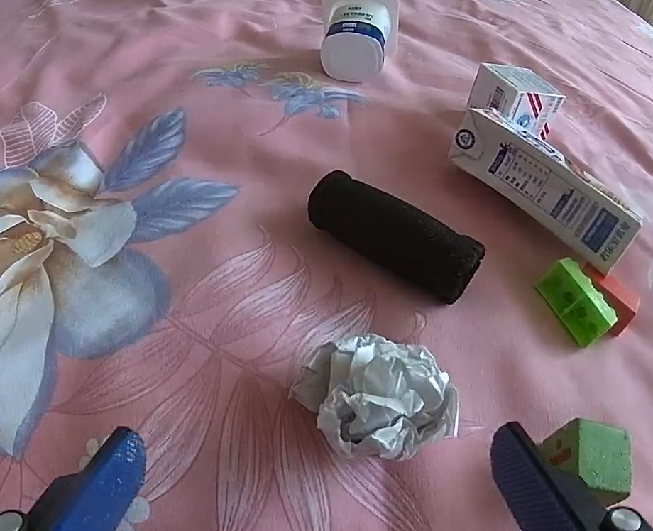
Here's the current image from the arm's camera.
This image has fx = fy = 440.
Locate a crumpled paper ball with one point. 377,400
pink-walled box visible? no
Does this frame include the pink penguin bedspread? no
At which pixel can you see a black foam roll, and how far away, in inches? 394,238, 7.8 in
At what distance from the camera does point 419,189 appear? 9.8 in.
What's the range from the camera to point 104,221? Close to 8.6 in.
I'm trying to tell which is farther from the camera, point 377,198 or the white bottle. The more distant is the white bottle.
